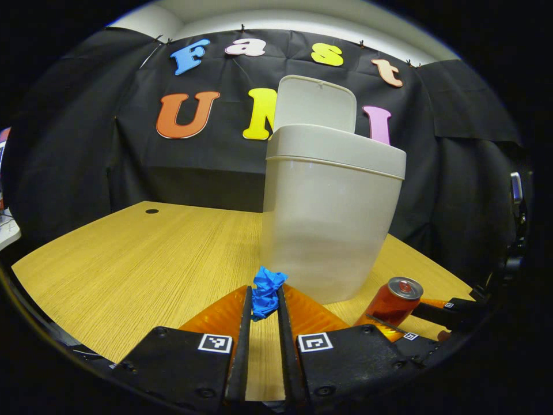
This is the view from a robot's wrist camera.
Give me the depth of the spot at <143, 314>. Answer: About 16.0 cm.
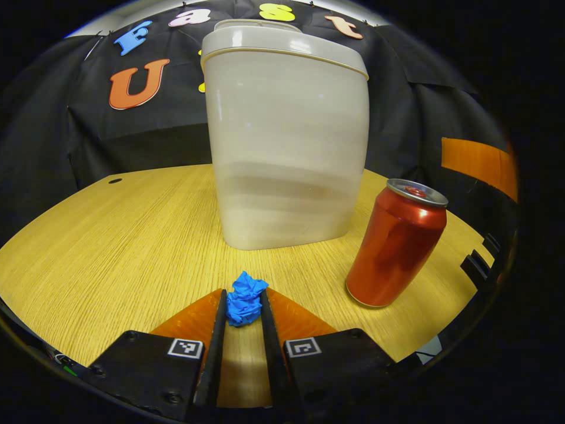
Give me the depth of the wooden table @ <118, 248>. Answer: About 17.4 cm.
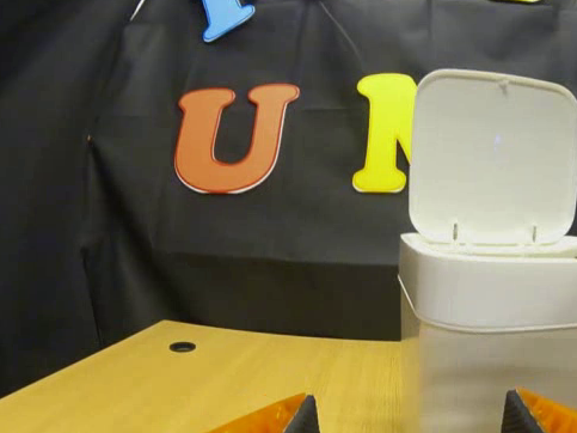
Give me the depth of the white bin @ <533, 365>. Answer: About 15.9 cm.
